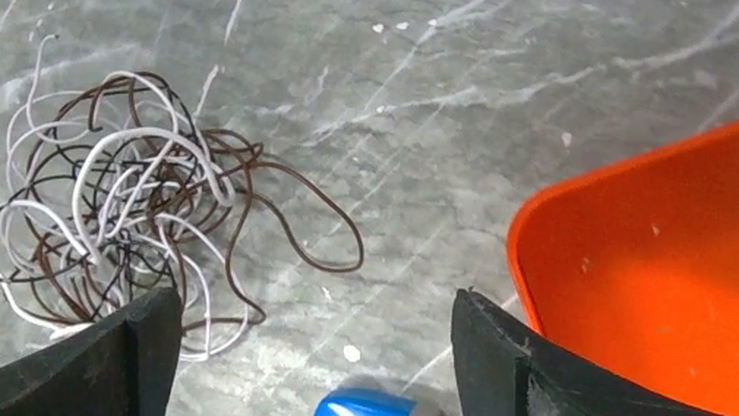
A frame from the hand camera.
> Is the orange tray @ (730, 264) to the left of the tool center point of the end effector?
no
> Does a forward translation of 5 inches leave the gripper's fingertips short of the point level with the orange tray @ (730, 264)?
no
